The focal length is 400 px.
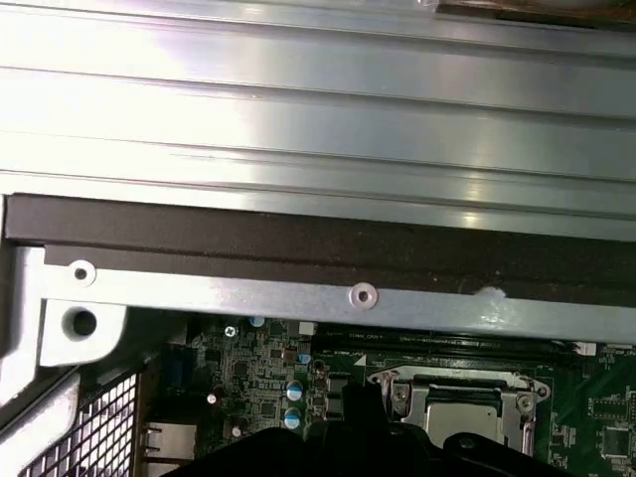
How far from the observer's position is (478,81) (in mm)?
247

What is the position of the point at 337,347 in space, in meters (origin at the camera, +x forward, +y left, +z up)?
(0.217, -0.012, -0.056)

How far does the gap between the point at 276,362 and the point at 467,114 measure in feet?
0.626

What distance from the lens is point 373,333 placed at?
21.7 centimetres

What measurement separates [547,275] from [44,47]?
302mm

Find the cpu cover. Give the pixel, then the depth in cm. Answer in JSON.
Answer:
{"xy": [516, 394], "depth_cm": 21.3}

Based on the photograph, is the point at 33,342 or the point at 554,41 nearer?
the point at 33,342

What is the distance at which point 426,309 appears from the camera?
0.230ft

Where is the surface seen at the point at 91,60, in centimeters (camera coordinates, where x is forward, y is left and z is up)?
(24.4, 14.0, 11.6)

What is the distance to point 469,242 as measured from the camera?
0.226ft

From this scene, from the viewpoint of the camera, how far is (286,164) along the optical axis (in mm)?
252

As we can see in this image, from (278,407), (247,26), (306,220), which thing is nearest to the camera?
(306,220)

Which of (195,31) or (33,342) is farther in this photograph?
(195,31)

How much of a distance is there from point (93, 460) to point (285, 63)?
228 mm

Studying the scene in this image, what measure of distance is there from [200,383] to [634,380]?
24.4cm

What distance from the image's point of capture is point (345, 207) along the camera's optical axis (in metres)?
0.258

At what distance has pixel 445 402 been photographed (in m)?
0.211

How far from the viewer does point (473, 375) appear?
0.711 feet
